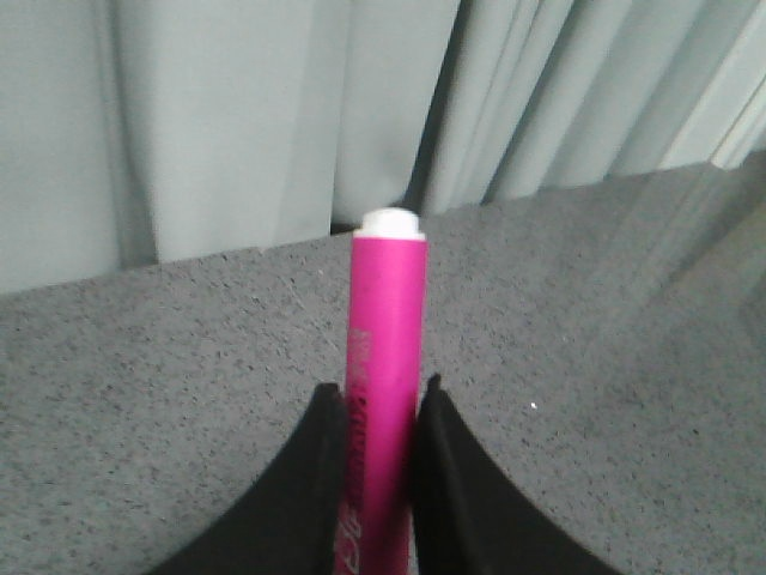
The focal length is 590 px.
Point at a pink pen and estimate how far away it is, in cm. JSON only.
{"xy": [389, 250], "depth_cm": 10.0}
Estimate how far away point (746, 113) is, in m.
0.748
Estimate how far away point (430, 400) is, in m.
0.105
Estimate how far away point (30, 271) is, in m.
0.315
